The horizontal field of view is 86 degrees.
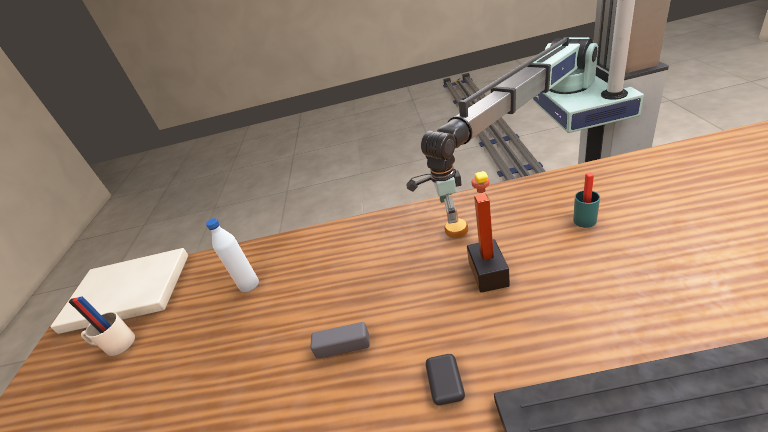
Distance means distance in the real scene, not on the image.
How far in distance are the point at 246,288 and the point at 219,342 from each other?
18.0cm

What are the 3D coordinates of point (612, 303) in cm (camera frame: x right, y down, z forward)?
(53.7, 20.6, 96.4)

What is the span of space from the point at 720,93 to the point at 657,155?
93.78 inches

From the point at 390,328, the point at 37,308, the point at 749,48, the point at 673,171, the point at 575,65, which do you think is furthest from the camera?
the point at 749,48

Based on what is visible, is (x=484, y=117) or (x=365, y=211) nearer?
(x=484, y=117)

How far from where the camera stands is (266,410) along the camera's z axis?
0.938 metres

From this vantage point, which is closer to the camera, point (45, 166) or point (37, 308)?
point (37, 308)

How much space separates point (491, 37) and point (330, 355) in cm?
474.0

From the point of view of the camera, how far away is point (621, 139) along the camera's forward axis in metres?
1.718

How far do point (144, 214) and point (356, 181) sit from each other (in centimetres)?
185.0

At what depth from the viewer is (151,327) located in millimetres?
1234

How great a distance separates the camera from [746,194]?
1142 millimetres

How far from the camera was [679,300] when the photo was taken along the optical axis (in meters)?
0.933

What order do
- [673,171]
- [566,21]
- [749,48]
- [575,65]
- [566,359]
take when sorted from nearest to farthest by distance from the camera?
[566,359] < [673,171] < [575,65] < [749,48] < [566,21]

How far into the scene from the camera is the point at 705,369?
2.517ft

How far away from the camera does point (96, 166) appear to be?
15.049ft

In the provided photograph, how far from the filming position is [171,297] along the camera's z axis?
1.324 m

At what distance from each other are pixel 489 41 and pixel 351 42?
5.340 feet

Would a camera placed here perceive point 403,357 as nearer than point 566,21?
Yes

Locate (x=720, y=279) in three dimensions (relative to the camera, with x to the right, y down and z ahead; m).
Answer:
(0.781, 0.147, 0.953)

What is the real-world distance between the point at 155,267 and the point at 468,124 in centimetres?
113.5

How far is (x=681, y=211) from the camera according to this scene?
1.144 m

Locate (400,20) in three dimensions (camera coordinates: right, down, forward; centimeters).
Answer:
(18.6, -220.4, 462.6)
